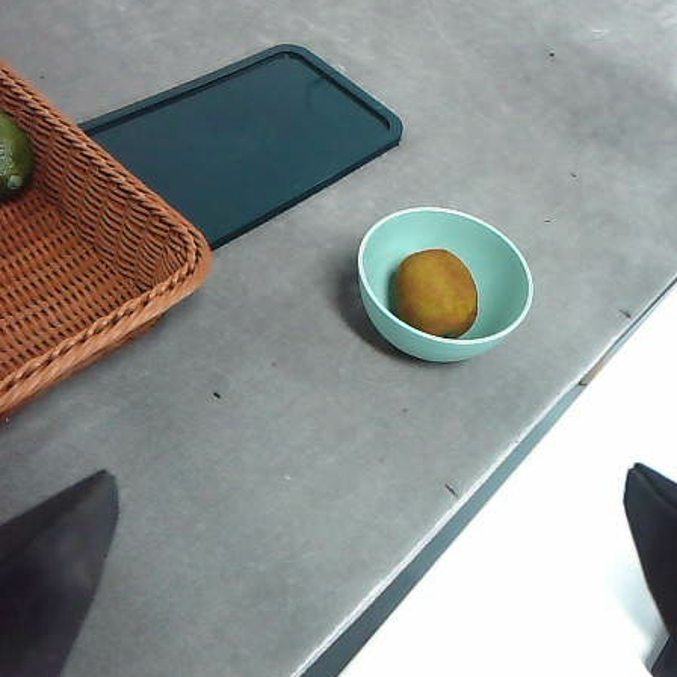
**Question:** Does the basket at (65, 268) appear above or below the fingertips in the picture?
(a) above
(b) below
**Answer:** a

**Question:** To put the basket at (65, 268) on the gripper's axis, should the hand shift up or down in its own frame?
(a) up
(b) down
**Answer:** b

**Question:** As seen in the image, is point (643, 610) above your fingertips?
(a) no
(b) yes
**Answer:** a

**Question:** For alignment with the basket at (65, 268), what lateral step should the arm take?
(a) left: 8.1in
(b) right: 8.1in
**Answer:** a

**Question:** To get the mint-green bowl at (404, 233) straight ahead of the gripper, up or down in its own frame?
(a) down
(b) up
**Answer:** a

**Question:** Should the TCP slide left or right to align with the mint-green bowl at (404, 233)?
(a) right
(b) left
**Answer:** a

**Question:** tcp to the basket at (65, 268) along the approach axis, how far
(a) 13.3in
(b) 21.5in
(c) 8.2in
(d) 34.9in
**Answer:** a

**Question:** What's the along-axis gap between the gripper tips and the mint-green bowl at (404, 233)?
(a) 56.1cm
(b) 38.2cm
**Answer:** b

